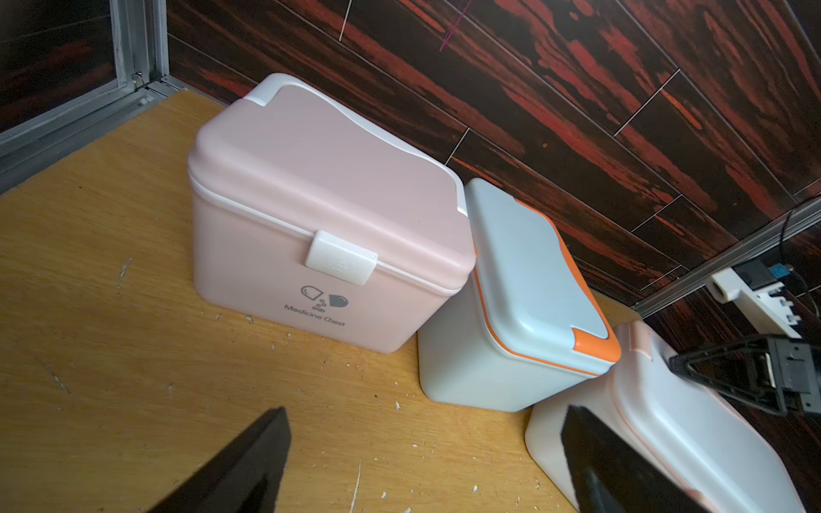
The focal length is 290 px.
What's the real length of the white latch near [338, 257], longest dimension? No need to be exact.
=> 5 cm or so.
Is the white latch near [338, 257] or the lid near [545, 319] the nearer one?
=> The white latch sits closer.
